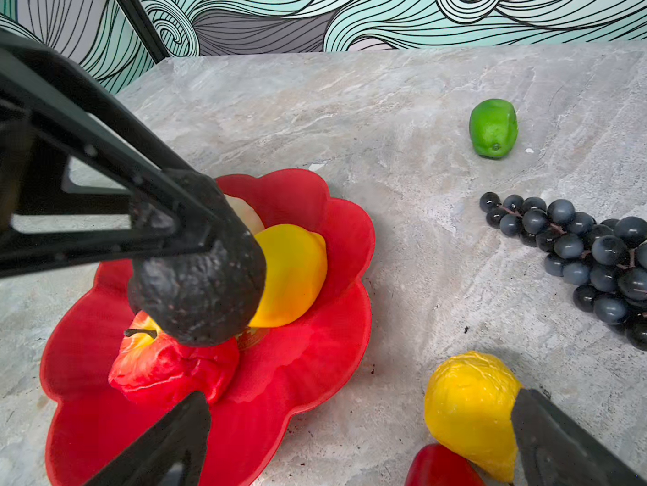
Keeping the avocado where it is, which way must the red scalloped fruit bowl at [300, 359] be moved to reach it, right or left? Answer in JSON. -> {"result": "left"}
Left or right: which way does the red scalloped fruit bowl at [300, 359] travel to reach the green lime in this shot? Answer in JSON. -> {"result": "right"}
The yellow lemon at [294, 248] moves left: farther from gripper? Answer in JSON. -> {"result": true}
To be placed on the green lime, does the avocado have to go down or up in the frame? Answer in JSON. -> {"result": "up"}
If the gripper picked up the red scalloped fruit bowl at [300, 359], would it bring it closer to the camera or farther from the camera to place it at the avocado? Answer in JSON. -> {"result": "closer"}
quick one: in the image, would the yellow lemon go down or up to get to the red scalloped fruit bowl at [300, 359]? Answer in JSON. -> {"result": "down"}
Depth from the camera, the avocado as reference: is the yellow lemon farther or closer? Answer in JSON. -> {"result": "farther"}
